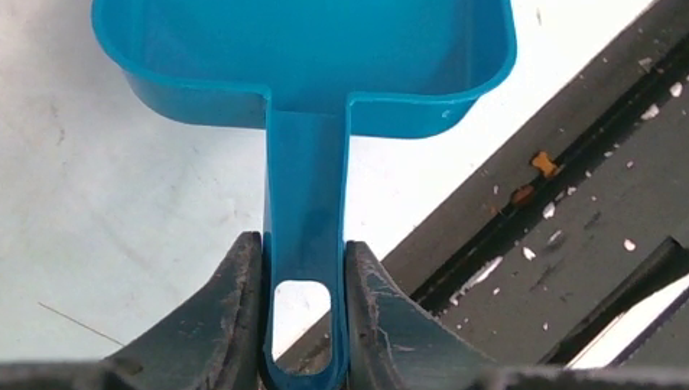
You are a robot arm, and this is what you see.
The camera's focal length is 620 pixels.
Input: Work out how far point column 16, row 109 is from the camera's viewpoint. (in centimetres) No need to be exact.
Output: 21 centimetres
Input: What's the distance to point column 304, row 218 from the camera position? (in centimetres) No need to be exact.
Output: 14 centimetres
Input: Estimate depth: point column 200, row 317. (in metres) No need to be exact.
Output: 0.09 metres
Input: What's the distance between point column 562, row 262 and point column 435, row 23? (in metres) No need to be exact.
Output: 0.10 metres
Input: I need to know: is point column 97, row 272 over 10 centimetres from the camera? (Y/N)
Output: Y
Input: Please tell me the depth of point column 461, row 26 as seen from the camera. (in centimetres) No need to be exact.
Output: 20 centimetres
